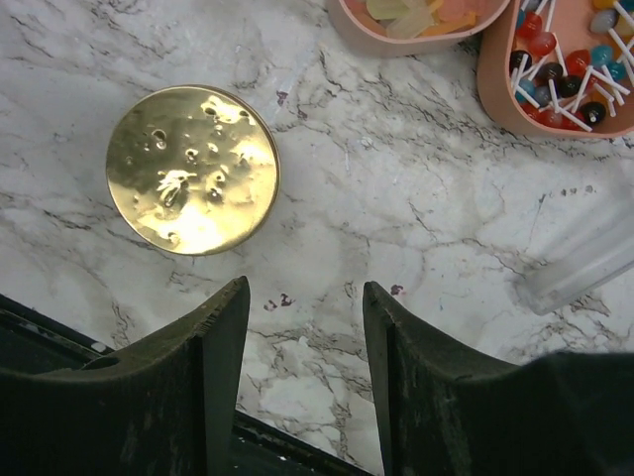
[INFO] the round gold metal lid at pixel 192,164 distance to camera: 19 centimetres.
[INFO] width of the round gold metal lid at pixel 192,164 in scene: 8 centimetres.
